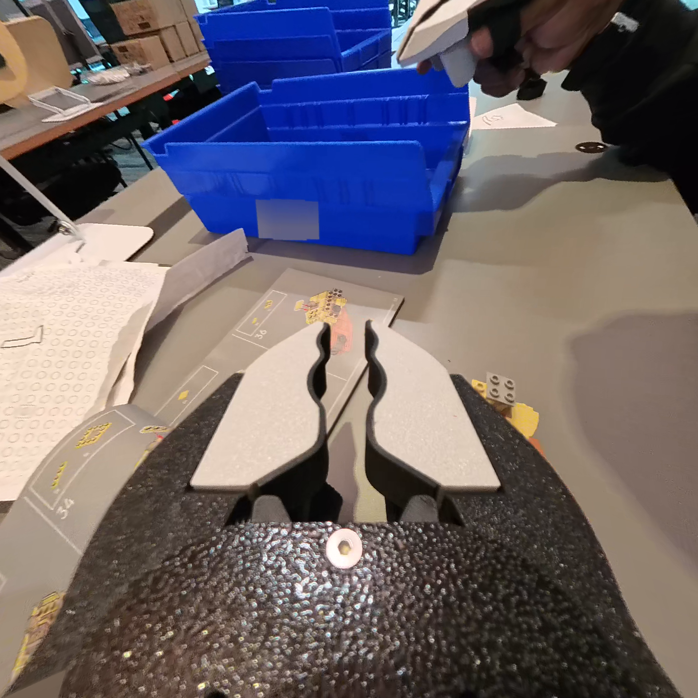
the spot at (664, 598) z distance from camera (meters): 0.128
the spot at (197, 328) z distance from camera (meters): 0.269
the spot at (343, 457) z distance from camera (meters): 0.182
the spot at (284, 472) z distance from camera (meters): 0.065
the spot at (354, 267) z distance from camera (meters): 0.294
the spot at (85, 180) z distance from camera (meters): 1.629
